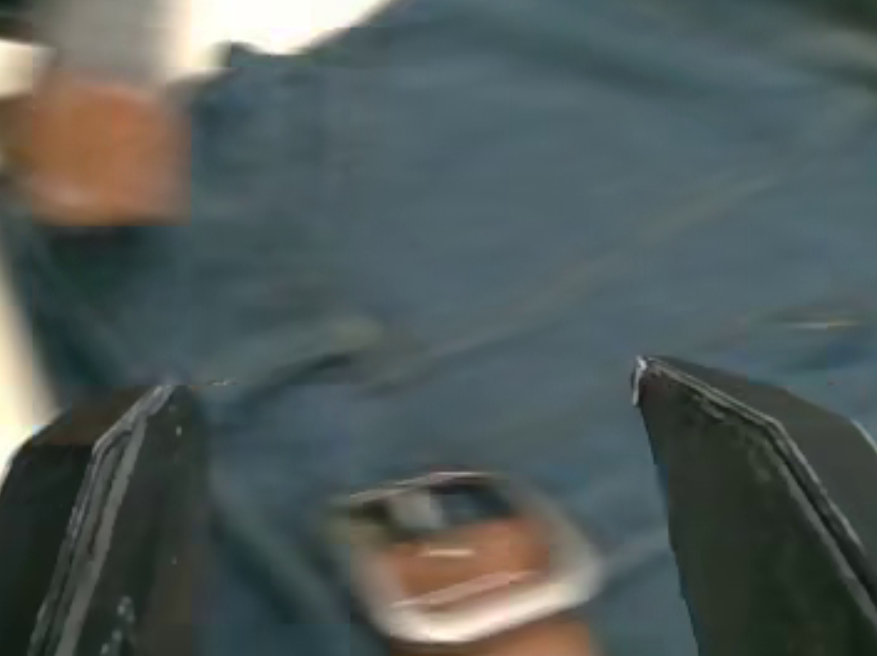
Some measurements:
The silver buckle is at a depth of 0.196 m.
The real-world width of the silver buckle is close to 0.044 m.
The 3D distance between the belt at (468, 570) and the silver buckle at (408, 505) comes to 0.020 m.
